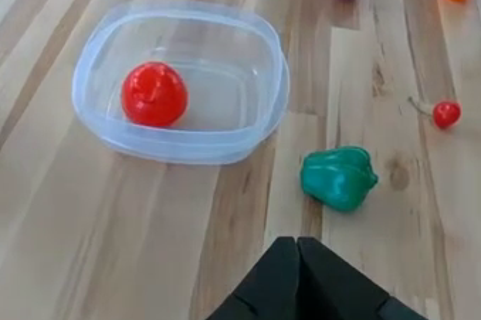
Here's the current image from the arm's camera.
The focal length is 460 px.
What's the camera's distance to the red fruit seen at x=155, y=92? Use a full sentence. The range from the camera to the red fruit seen at x=155, y=92 is 370 mm.
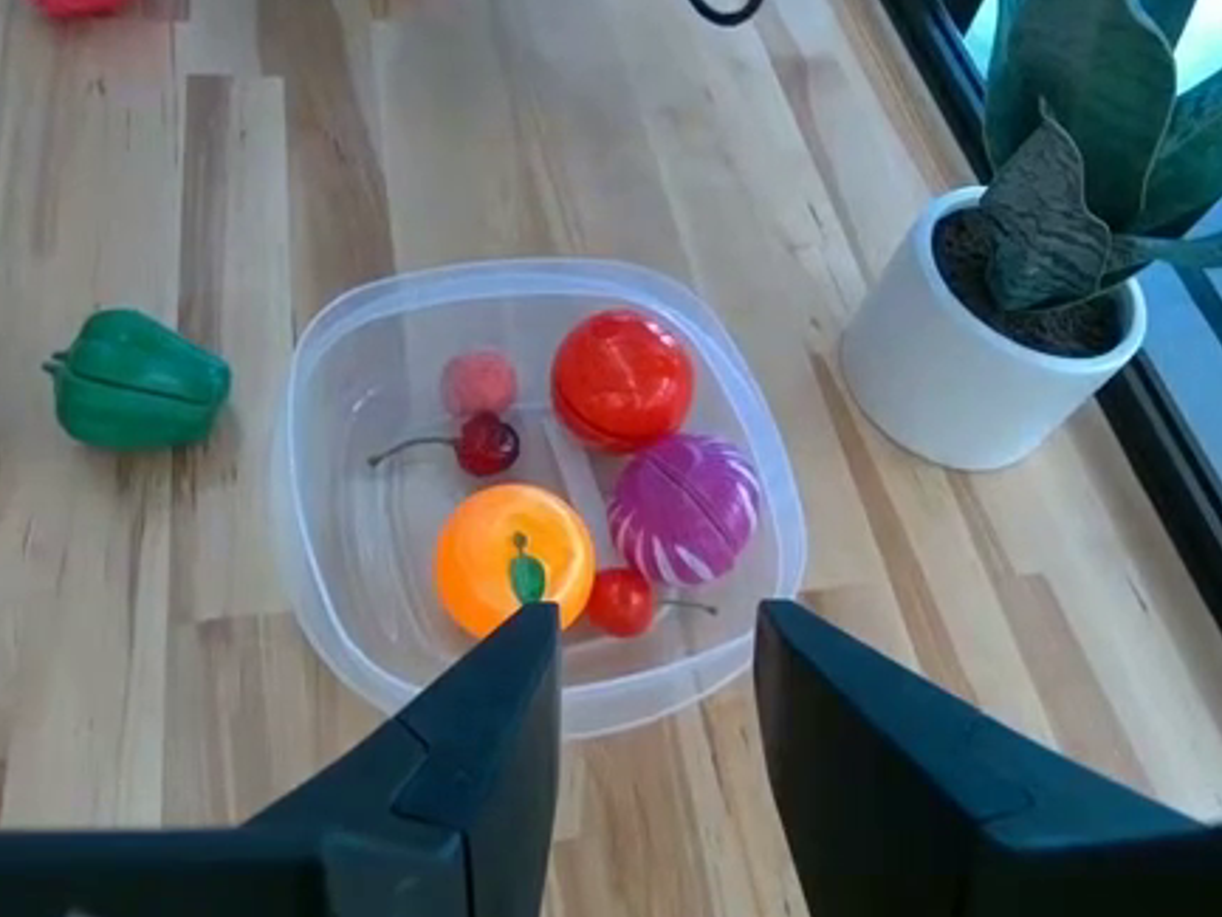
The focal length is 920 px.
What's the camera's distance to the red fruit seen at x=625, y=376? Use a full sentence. The range from the camera to the red fruit seen at x=625, y=376 is 318 mm.
